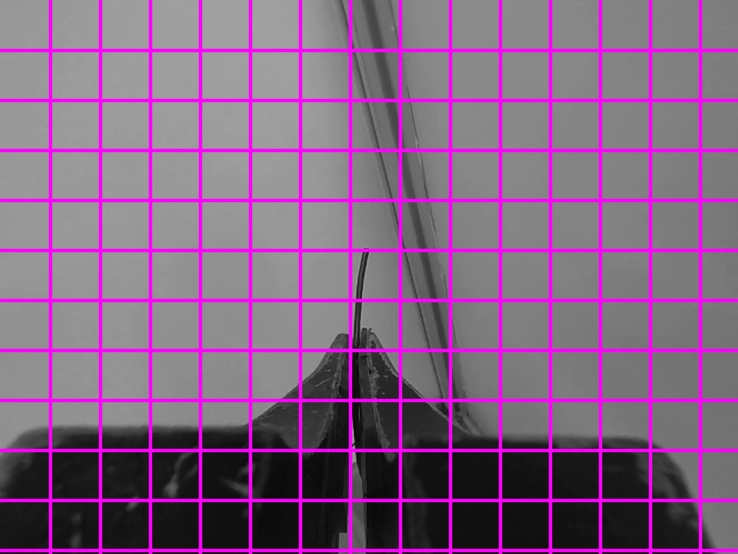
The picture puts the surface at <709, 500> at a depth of 26.5 cm.
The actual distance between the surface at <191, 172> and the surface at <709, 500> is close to 41.6 cm.
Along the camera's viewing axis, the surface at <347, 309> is 51.2 cm out.
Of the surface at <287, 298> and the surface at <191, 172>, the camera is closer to the surface at <191, 172>.
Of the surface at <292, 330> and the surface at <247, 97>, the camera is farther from the surface at <292, 330>.
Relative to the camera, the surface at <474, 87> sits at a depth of 29.7 cm.
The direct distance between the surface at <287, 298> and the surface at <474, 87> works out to 27.3 cm.
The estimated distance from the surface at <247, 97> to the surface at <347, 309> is 25.0 cm.
